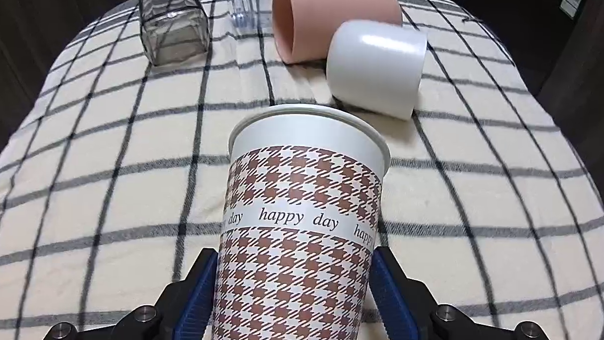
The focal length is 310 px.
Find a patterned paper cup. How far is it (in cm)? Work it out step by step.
Position in the image: (308, 169)
Endpoints: (221, 239), (371, 253)
Span in the image = sqrt((371 - 221)^2 + (253 - 239)^2) = 151 px
Physical span ≈ 5.2 cm
Depth = focal length * physical span / span in the image = 310 * 5.2 / 151 = 10.7 cm
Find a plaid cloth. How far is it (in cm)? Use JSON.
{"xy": [98, 205], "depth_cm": 17.6}
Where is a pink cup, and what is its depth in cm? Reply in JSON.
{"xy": [308, 10], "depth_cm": 20.5}
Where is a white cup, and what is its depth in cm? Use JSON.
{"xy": [374, 61], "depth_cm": 18.1}
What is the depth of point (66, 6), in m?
0.78
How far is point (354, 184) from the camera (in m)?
0.10
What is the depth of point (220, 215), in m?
0.17
